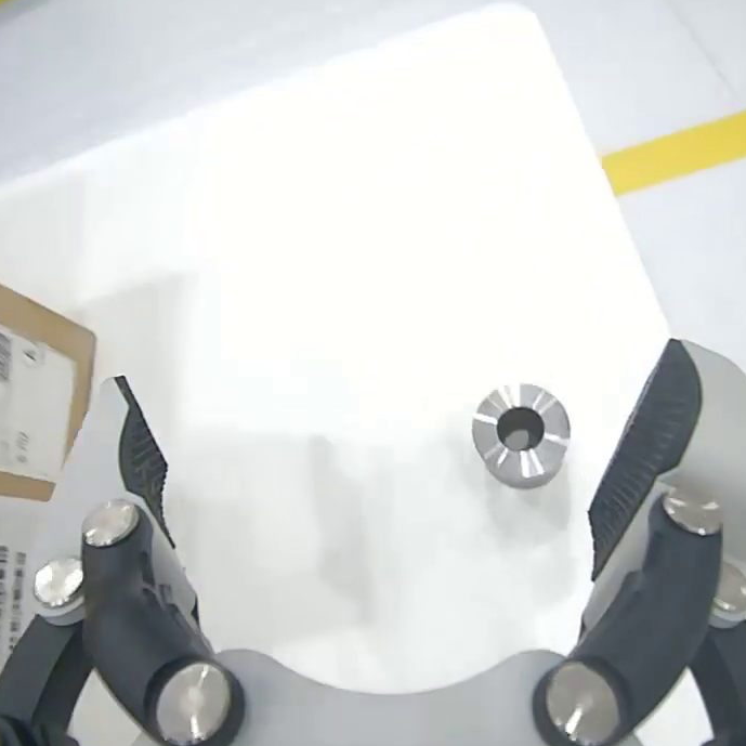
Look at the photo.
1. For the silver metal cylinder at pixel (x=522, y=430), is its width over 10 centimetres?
No
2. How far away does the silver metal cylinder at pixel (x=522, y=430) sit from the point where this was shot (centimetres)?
21.9
